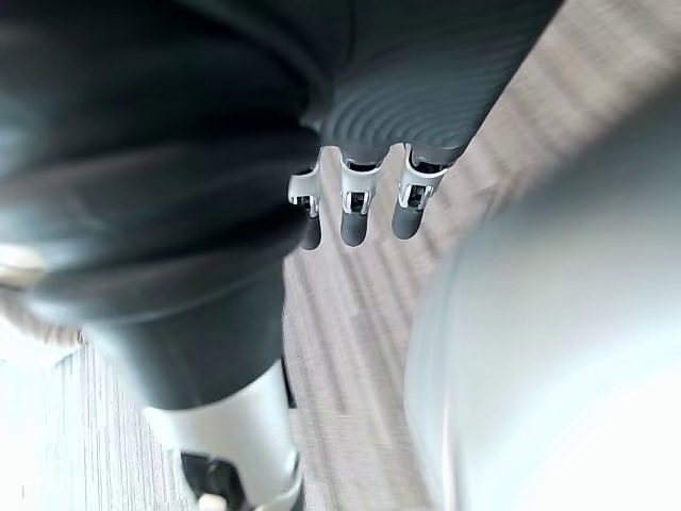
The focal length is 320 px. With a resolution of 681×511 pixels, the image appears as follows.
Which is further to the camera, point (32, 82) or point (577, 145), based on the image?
point (577, 145)

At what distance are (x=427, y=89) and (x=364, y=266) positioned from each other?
1.904 feet

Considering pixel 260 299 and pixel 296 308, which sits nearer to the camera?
pixel 260 299

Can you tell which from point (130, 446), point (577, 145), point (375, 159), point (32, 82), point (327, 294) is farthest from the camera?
point (130, 446)

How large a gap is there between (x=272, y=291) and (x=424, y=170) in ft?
0.346

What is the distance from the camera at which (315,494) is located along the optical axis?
63.2cm

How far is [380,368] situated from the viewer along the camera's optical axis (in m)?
0.599

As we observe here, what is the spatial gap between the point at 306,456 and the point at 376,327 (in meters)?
0.304

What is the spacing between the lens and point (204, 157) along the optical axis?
0.044 metres

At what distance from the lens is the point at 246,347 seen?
0.204ft

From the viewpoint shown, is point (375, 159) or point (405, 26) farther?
point (375, 159)

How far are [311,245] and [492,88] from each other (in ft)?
0.367

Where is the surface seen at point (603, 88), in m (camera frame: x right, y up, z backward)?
(0.407, 0.271, -0.475)

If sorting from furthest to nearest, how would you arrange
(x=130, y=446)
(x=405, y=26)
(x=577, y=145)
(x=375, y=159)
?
(x=130, y=446) > (x=577, y=145) > (x=375, y=159) > (x=405, y=26)

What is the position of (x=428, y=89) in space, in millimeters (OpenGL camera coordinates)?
(22, 41, -74)

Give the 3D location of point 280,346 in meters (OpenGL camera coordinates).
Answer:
(-0.012, -0.018, -0.074)

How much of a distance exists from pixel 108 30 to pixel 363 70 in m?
0.043

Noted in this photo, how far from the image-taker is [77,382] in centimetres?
128.8

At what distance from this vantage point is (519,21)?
6.1 centimetres

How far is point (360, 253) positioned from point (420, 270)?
0.134m

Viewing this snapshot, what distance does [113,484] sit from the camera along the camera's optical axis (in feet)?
3.397

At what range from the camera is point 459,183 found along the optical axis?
56.9 centimetres

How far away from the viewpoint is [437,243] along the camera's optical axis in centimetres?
57.4
